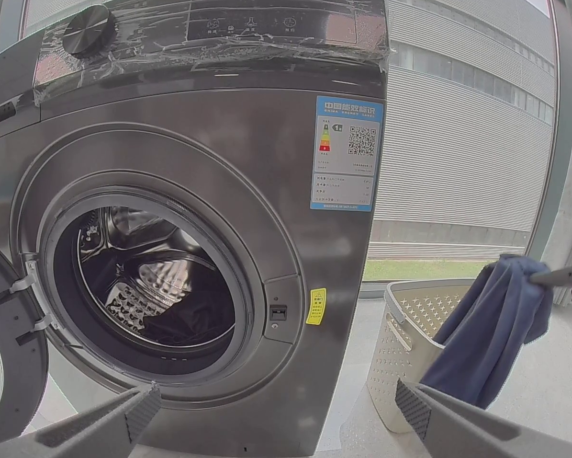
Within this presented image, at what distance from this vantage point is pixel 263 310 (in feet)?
0.983

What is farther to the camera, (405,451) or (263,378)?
(405,451)

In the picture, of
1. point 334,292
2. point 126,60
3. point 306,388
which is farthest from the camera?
point 306,388

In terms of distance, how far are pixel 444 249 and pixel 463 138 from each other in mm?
570

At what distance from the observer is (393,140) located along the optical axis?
987mm

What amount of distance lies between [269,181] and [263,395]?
1.101ft

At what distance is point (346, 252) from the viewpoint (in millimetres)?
272

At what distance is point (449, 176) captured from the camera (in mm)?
1054

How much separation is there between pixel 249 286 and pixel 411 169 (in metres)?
1.005

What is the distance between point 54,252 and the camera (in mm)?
257

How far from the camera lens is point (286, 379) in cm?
33.6

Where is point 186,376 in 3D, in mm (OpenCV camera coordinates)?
(-160, 236, 337)

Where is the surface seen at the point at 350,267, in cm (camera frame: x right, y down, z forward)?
(7.4, 4.3, 27.8)

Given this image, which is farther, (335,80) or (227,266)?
(227,266)

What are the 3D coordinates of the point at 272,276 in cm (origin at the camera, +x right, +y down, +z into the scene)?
(-1.6, 5.6, 28.7)

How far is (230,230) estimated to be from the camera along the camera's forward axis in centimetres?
26.7

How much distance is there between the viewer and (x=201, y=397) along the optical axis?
13.91 inches

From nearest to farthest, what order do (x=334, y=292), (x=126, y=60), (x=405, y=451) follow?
(x=126, y=60) → (x=334, y=292) → (x=405, y=451)

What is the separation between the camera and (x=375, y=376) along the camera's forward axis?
1.981ft

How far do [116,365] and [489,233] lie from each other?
1.735m

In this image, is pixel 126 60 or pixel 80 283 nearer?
pixel 126 60

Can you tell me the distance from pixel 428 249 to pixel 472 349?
99.5cm

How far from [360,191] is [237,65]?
167 millimetres
